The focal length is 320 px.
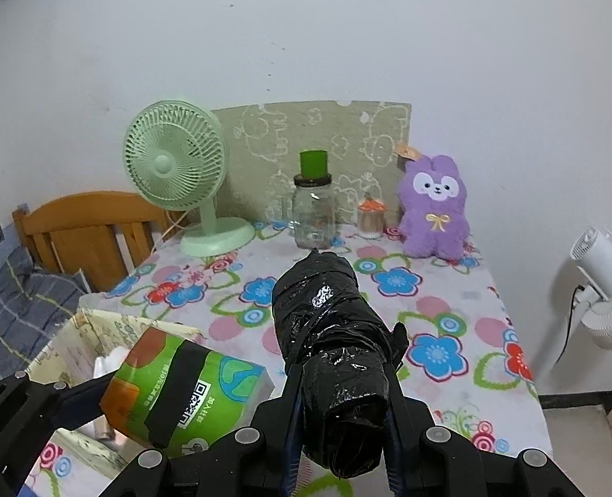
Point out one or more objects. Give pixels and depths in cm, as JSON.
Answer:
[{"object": "purple plush rabbit", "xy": [434, 207], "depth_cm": 56.0}, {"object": "black plastic-wrapped roll", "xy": [333, 331], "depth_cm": 11.7}, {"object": "small cotton-swab jar", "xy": [372, 218], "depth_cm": 64.3}, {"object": "green desk fan", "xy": [176, 171], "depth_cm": 52.3}]

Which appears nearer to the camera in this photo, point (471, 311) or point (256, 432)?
point (256, 432)

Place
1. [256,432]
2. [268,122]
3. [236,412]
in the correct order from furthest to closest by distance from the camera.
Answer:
[268,122] → [236,412] → [256,432]

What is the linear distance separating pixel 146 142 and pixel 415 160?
1.700ft

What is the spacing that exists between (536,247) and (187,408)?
0.822 metres

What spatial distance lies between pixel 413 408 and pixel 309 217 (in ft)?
1.753

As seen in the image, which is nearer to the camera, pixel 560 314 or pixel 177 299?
pixel 177 299

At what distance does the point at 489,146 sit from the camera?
589 mm

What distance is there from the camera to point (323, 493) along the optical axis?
218 millimetres

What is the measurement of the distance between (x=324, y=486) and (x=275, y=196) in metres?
0.635

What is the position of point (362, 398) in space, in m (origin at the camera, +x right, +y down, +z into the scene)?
(0.015, 0.040, 0.078)

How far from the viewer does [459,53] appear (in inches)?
20.36

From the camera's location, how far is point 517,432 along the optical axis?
0.778 feet

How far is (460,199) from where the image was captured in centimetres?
56.7

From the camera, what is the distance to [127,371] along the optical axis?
0.130 metres

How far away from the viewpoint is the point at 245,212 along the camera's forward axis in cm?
79.4

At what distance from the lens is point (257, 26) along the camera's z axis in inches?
22.84

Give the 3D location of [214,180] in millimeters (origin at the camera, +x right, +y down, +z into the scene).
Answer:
(-166, -126, 557)
